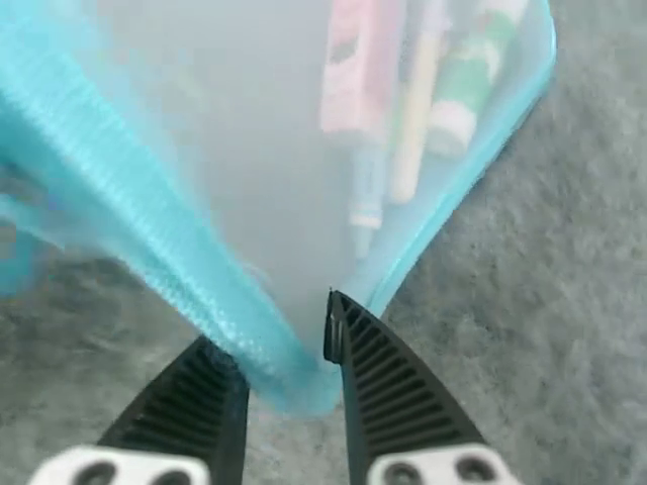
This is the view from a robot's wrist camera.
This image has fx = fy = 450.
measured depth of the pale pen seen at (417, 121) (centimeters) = 19
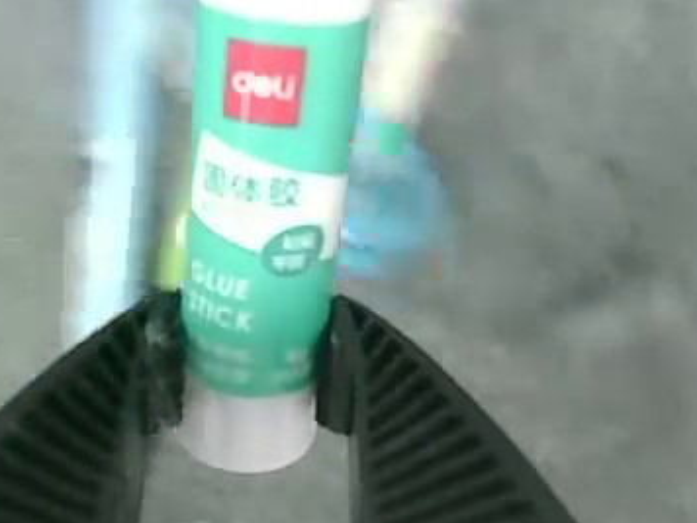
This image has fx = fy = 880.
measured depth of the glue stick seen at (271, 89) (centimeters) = 11
